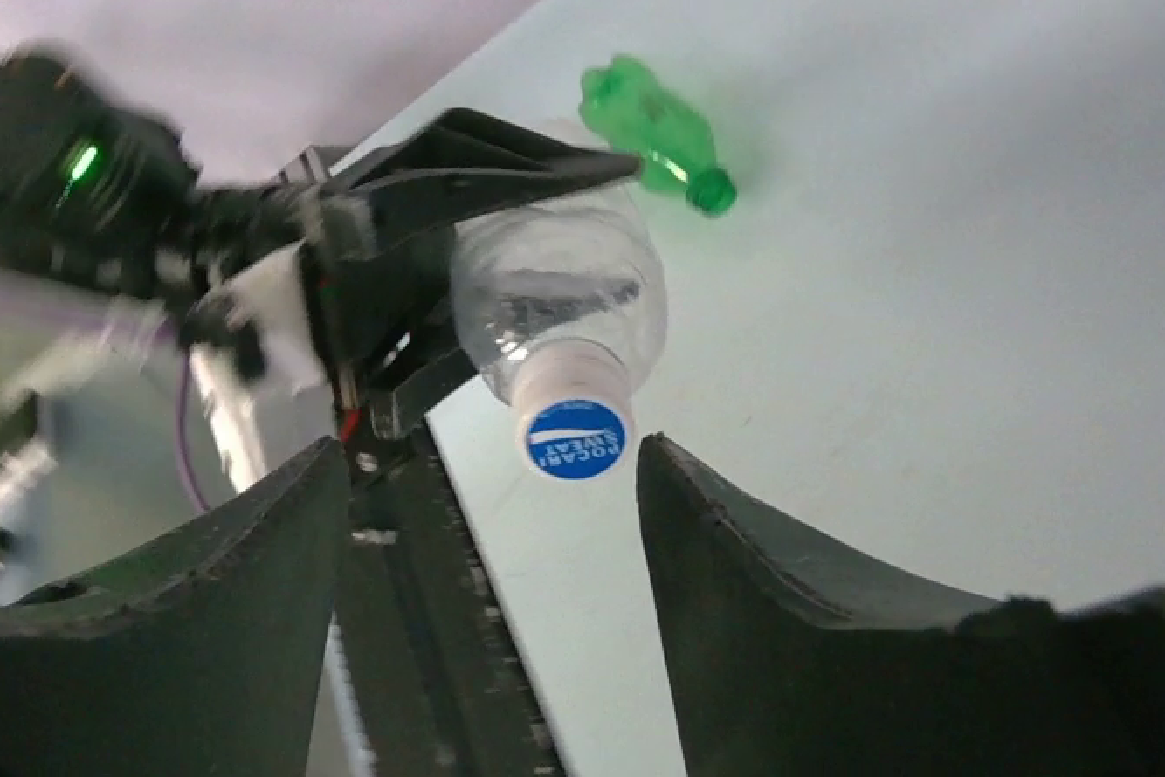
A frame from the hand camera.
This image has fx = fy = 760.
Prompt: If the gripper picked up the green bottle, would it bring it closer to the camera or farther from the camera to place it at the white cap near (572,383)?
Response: closer

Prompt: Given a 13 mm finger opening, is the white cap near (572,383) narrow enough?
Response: No.

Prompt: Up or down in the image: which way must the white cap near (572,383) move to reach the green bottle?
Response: up

